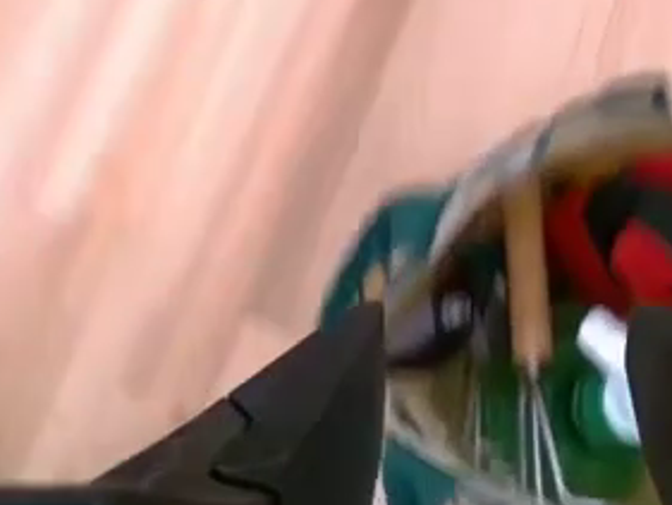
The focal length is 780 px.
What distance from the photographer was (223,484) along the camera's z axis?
6.3 cm

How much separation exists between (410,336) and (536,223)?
0.06 meters

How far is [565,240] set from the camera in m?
0.27

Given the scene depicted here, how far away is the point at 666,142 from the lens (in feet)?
0.80

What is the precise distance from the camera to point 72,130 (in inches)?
15.87

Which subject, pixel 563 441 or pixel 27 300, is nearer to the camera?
pixel 563 441

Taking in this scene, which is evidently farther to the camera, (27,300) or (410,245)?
(27,300)

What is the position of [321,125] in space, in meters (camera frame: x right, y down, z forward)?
(-0.007, -0.067, 0.408)

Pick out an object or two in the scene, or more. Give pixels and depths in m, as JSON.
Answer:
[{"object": "fork", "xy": [524, 271], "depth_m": 0.267}]

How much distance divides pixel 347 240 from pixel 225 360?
0.271 ft

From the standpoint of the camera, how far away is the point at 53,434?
0.38m

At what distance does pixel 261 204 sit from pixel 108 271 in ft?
0.26

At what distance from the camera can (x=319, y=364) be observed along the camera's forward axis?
0.09 metres

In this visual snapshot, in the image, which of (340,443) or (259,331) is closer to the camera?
(340,443)

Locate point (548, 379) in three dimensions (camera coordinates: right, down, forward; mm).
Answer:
(74, 44, 264)

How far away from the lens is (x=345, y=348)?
90 millimetres

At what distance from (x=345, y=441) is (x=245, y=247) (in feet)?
1.03

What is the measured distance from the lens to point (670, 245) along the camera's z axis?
0.743ft
